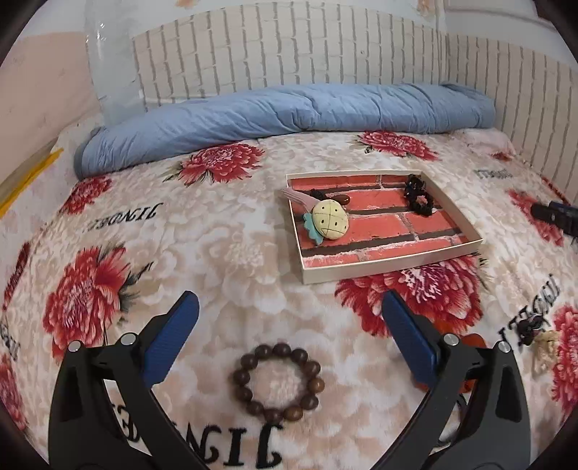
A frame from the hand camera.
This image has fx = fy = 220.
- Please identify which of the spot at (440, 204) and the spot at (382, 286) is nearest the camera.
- The spot at (382, 286)
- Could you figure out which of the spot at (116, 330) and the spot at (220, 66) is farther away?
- The spot at (220, 66)
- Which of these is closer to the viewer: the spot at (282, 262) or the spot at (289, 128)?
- The spot at (282, 262)
